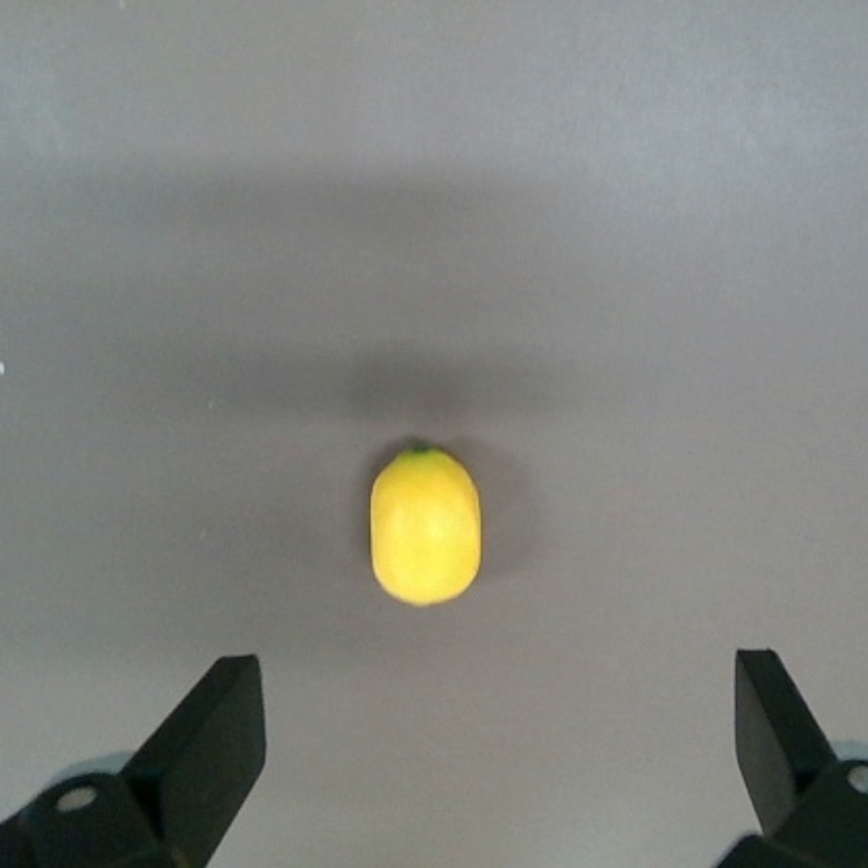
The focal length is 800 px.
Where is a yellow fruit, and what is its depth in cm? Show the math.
Location: (425, 496)
Edge pixels: (425, 446), (425, 603)
Span in the image = 603 − 446 = 157 px
Actual span ≈ 8.5 cm
Depth = focal length × actual span ÷ span in the image = 800 × 8.5 ÷ 157 = 43.3 cm
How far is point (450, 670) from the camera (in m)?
0.505
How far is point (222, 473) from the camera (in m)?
0.468
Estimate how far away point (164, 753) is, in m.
0.115
